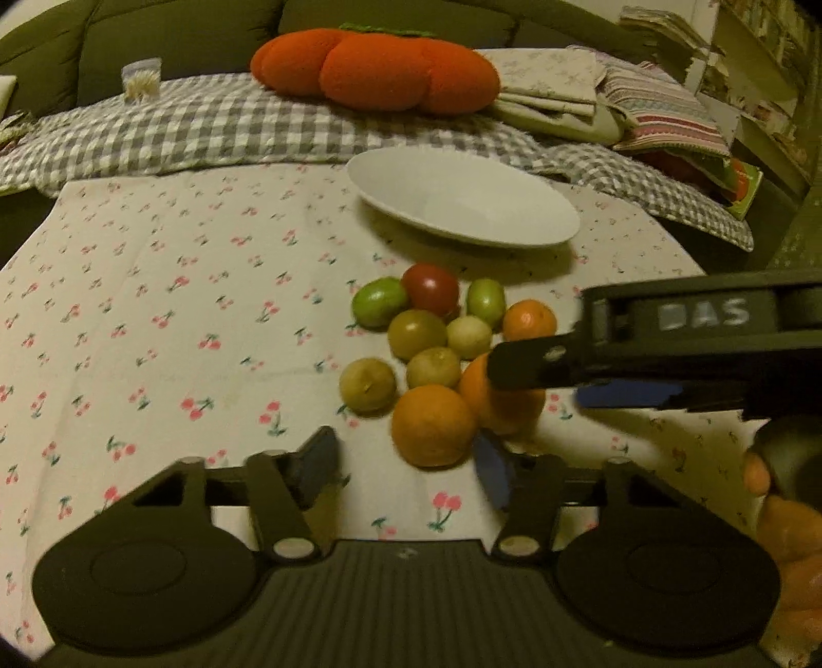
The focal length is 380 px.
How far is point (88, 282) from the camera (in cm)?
21.1
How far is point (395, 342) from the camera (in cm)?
19.9
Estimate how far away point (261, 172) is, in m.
0.358
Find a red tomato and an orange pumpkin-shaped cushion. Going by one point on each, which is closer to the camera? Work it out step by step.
Red tomato: at (432, 288), depth ≈ 22.2 cm
Orange pumpkin-shaped cushion: at (360, 70), depth ≈ 34.3 cm
Compare the depths: 22.2 < 34.3
Closer: red tomato
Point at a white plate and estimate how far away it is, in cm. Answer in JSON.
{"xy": [449, 193], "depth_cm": 36.3}
